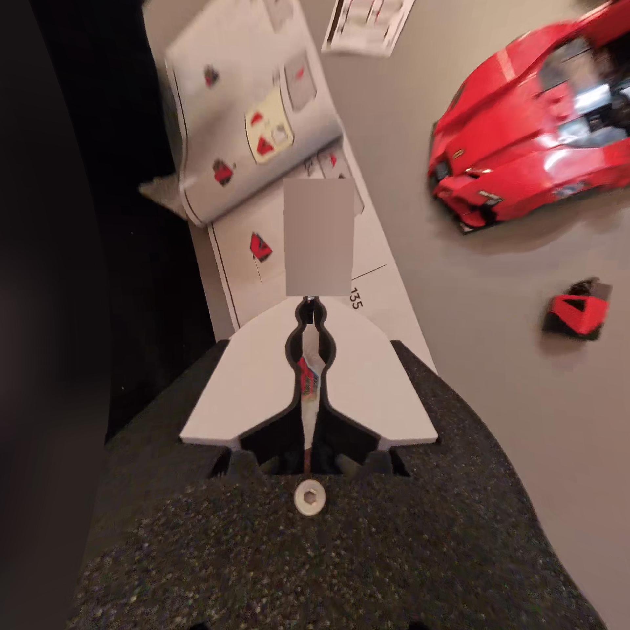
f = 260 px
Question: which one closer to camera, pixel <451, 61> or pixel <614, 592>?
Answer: pixel <614, 592>

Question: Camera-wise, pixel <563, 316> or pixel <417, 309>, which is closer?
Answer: pixel <563, 316>

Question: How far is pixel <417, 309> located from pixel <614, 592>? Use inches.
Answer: 5.5 inches

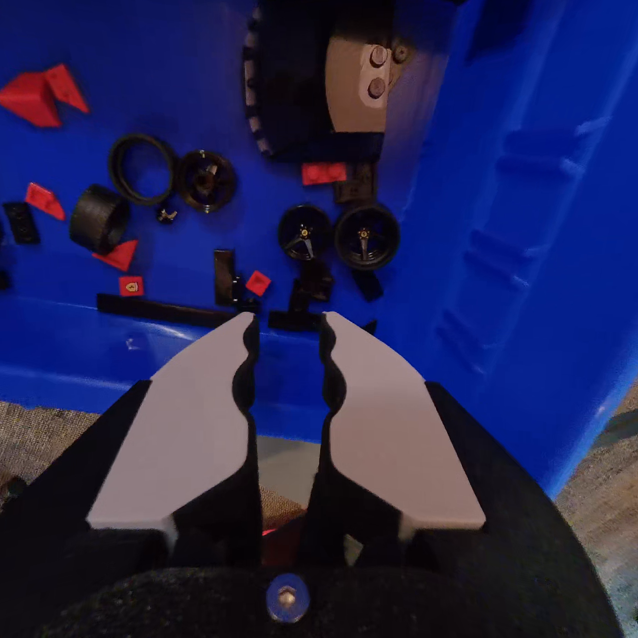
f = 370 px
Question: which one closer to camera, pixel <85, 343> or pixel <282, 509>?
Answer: pixel <85, 343>

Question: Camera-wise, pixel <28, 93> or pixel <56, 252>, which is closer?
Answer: pixel <28, 93>

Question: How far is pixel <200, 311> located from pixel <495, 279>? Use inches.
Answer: 4.6 inches

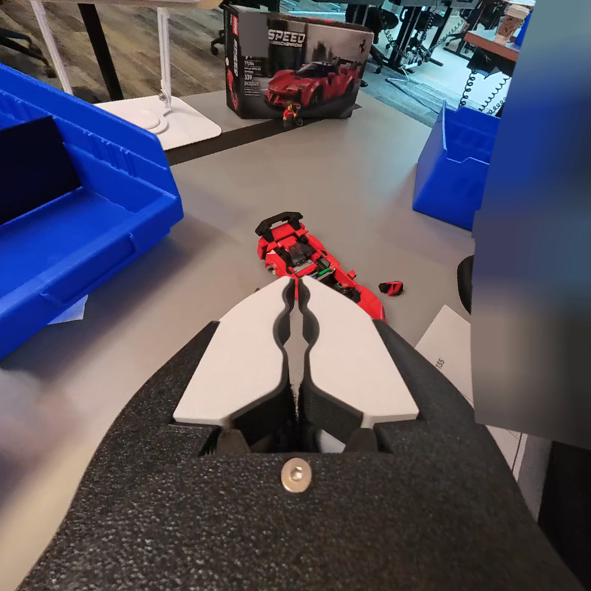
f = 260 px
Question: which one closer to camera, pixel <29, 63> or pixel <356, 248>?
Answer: pixel <356, 248>

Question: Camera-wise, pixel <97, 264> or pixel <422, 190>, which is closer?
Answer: pixel <97, 264>

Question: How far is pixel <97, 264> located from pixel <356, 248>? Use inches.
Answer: 11.3 inches

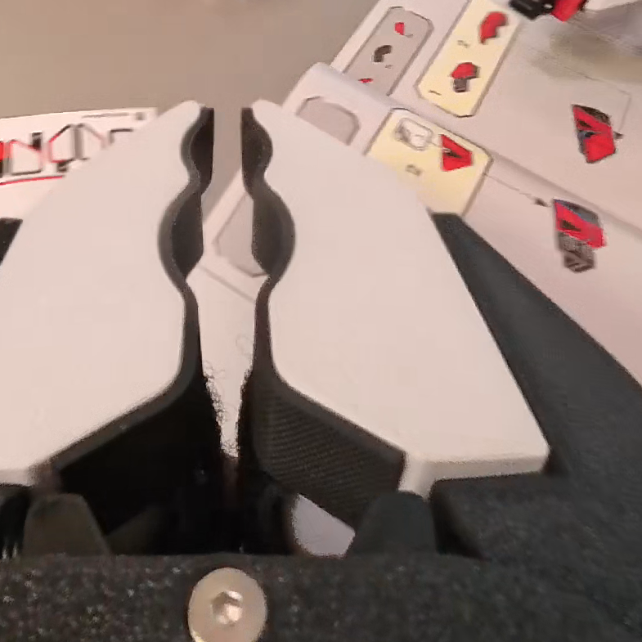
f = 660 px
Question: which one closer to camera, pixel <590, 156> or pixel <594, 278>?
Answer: pixel <594, 278>

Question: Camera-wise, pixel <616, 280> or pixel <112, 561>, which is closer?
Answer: pixel <112, 561>

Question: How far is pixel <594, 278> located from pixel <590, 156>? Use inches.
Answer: 2.4 inches

